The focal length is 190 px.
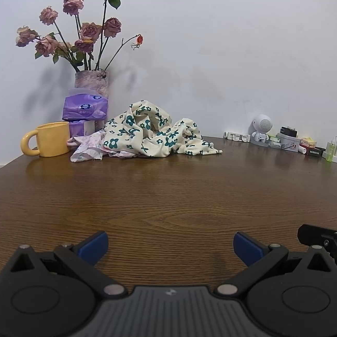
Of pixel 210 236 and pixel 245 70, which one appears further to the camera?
pixel 245 70

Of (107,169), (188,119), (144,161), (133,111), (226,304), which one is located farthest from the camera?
(188,119)

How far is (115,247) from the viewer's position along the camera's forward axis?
0.173 m

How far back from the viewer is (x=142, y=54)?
670 mm

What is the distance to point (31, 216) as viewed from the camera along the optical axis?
0.199 m

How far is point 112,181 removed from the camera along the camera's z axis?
316 millimetres

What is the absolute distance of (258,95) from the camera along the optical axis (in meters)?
0.743

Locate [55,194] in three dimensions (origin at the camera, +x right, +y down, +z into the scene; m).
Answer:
(-0.172, 0.036, 0.258)

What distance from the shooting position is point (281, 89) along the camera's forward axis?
73.1 centimetres

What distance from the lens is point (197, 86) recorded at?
726 millimetres

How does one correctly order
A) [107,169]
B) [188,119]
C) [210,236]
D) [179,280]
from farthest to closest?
[188,119], [107,169], [210,236], [179,280]

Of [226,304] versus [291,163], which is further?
[291,163]

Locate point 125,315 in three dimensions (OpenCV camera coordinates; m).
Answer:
(-0.013, 0.043, 0.044)

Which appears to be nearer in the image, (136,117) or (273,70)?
(136,117)

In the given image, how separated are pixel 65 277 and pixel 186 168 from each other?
1.148ft

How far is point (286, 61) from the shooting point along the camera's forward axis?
26.78 inches

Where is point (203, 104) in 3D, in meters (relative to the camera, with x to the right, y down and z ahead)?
(0.140, -0.263, 0.753)

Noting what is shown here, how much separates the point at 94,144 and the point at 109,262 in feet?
1.027

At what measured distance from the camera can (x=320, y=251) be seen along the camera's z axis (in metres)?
0.069

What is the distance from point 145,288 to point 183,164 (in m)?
0.368

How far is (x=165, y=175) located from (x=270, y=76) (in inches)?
28.57

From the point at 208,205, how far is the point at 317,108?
96.0cm

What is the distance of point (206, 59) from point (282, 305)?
2.687 feet
